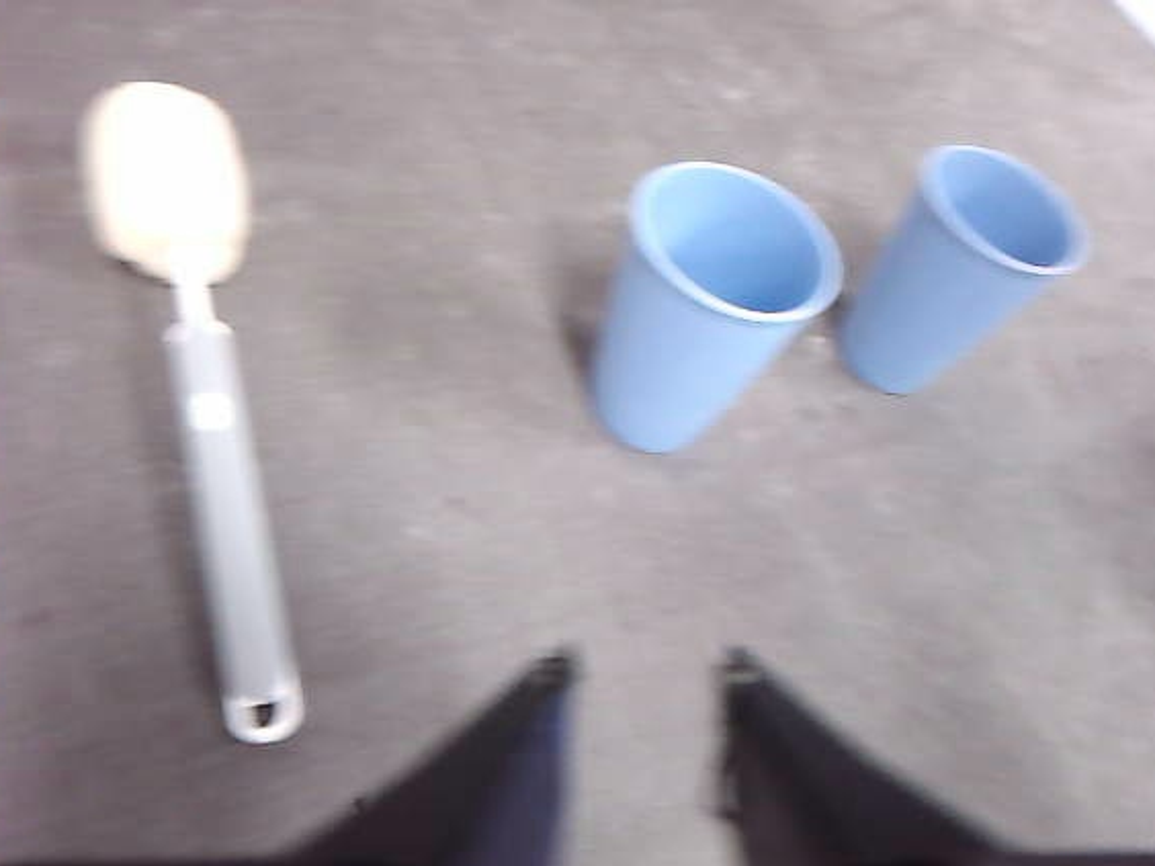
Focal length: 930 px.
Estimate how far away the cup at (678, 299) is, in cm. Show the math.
Physical span ≈ 11.6 cm
Opposite edges: (592, 389), (784, 190)
Span in the image = √((784 − 592)² + (389 − 190)²) = 277 px
Distance = focal length × physical span / span in the image = 930 × 11.6 / 277 = 38.9 cm
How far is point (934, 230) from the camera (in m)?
0.41
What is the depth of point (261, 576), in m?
0.32
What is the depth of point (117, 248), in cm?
36.9
